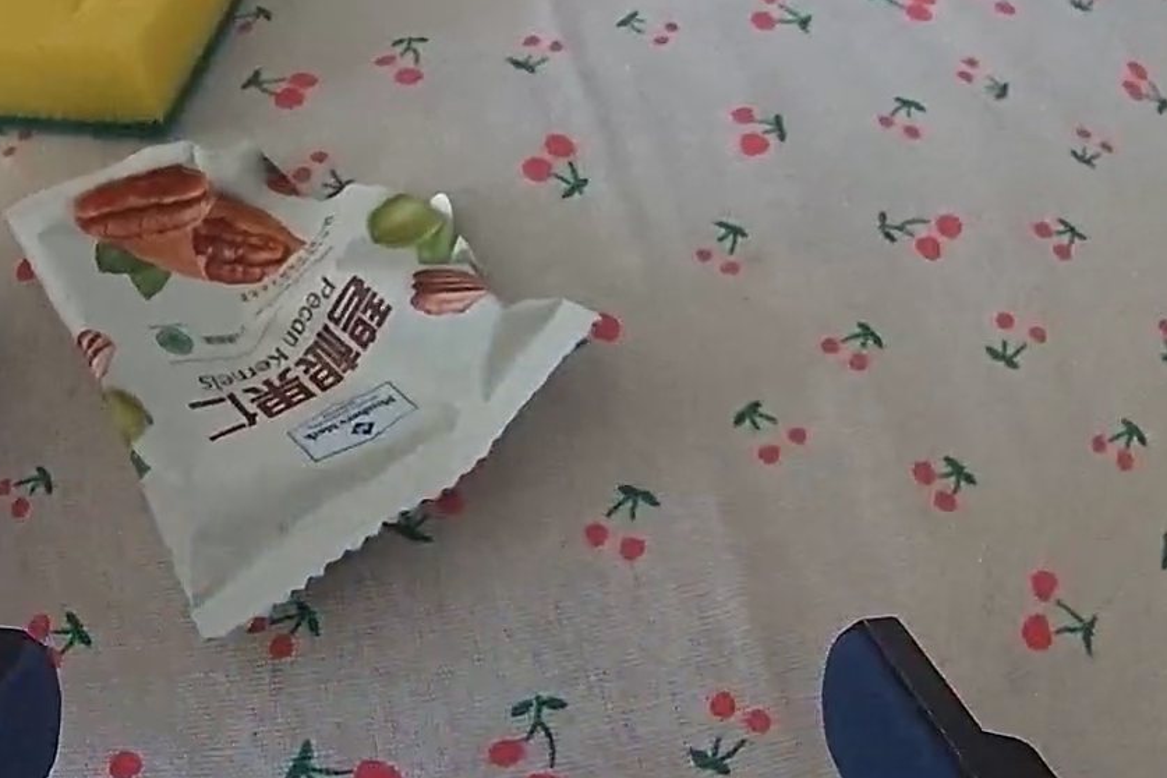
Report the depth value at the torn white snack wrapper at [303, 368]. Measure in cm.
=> approximately 16.4 cm
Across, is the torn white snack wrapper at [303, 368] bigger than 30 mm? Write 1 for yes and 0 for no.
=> 1
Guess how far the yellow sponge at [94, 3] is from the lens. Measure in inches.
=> approximately 7.6 in
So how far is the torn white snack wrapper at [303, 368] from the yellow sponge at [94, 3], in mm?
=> approximately 97 mm
